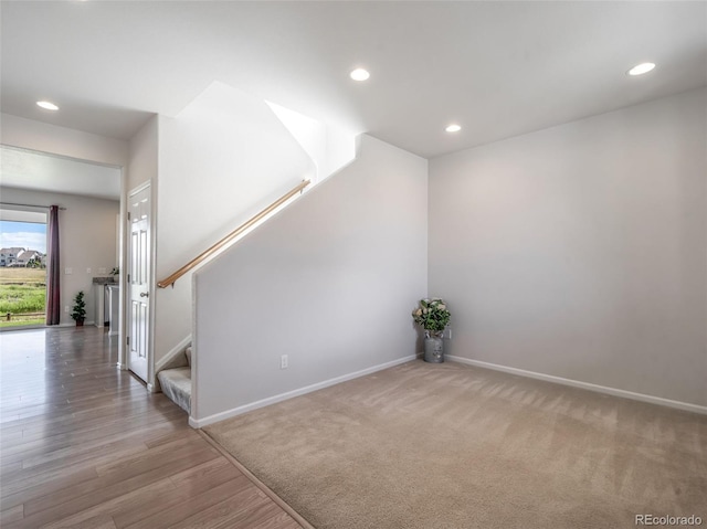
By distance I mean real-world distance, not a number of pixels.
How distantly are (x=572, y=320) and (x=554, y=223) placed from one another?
1043 millimetres

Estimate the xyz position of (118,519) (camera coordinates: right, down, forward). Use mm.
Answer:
(-1134, 1233, 1602)

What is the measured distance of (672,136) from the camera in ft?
9.65

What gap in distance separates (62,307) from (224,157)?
5984 mm

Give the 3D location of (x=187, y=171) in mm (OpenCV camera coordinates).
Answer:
(-1796, -1002, 3580)

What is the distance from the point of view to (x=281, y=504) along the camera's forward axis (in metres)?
1.72

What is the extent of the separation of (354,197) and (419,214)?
1246mm

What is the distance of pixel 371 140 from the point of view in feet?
13.0

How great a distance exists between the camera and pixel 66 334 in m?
6.25

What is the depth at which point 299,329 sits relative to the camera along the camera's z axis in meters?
3.18

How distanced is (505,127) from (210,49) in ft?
9.75

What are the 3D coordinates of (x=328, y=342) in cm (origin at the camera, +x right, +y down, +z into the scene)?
(-26, 81, 343)

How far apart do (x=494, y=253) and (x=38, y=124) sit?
5.22m

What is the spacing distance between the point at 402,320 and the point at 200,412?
256 centimetres

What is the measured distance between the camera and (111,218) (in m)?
7.66

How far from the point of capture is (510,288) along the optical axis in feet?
12.8

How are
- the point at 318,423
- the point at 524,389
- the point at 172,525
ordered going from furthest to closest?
the point at 524,389, the point at 318,423, the point at 172,525

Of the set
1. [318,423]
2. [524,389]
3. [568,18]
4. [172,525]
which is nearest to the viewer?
[172,525]

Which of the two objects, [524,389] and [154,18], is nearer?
[154,18]

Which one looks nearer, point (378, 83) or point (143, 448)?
point (143, 448)

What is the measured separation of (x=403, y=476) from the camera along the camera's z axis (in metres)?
1.94

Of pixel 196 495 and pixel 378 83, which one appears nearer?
pixel 196 495

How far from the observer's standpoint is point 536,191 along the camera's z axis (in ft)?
12.2
